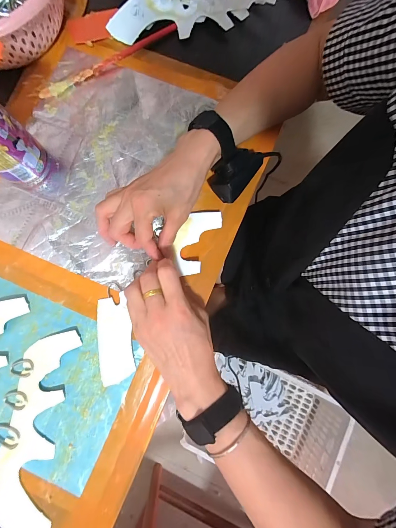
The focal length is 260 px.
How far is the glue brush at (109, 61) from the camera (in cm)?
36.6
